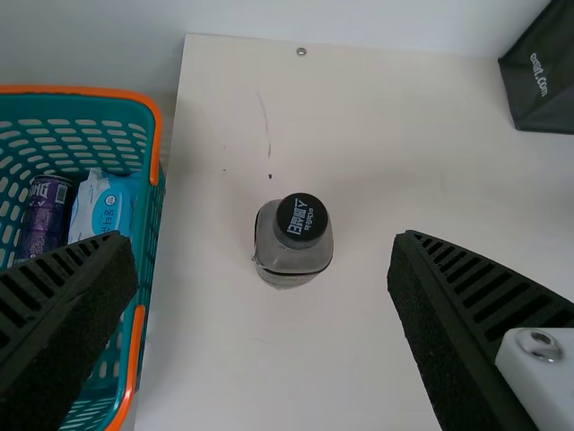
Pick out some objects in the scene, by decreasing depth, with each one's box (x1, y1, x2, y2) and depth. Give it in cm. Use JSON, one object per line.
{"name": "blue and white package", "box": [68, 170, 140, 243], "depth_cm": 50.7}
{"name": "purple can", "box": [13, 175, 74, 264], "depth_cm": 48.2}
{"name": "teal plastic basket", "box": [0, 86, 164, 431], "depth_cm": 46.3}
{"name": "clear bottle with black cap", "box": [253, 193, 334, 289], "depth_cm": 24.4}

